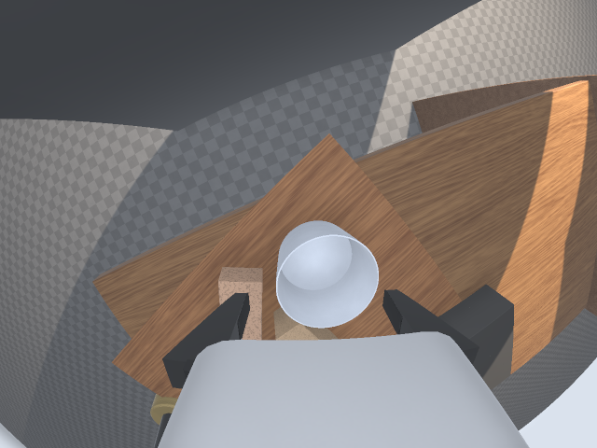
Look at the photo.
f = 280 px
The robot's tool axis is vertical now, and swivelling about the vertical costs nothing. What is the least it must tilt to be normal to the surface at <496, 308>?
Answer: 90 degrees
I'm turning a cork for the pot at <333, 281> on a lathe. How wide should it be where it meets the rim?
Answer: 4.0 inches
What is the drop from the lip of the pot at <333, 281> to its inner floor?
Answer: 2.7 inches
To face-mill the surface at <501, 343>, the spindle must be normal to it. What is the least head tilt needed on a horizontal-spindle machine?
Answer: 90 degrees
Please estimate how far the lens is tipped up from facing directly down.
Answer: 17 degrees
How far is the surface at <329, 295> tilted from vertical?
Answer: 5 degrees
